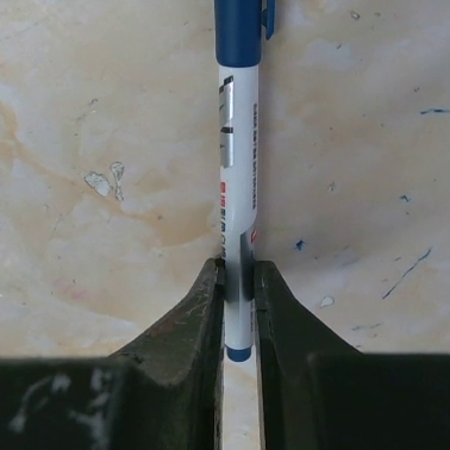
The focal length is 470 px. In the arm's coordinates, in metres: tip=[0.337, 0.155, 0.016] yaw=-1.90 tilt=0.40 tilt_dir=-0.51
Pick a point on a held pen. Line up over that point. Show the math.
Held pen: at (237, 183)
Spot straight below the gripper: (244, 258)
Error right in the image ≈ -0.003 m
Error up in the image ≈ 0.033 m
Image right, in the arm's axes = (cos(yaw), sin(yaw)) = (cos(-1.90), sin(-1.90)) = (-0.323, -0.946)
Image up, in the arm's axes = (-sin(yaw), cos(yaw)) = (0.946, -0.323)
Move = error right × image right + error up × image up = -0.003 × (-0.323, -0.946) + 0.033 × (0.946, -0.323) = (0.032, -0.008) m
New position = tip + move = (0.337, 0.155) + (0.032, -0.008) = (0.369, 0.147) m
Distance to move = √(0.032² + (-0.008)²) = 0.033 m
Lined up before moving (within 0.02 m)? 0.033 ≥ 0.02, so no
